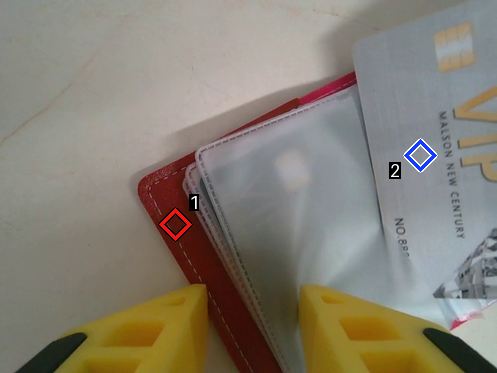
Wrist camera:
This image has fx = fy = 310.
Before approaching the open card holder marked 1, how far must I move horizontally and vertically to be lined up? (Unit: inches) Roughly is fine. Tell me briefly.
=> Just 1 inch left and 1 inch up.
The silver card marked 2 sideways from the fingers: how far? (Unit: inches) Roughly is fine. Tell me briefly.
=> From here, 2 inches right.
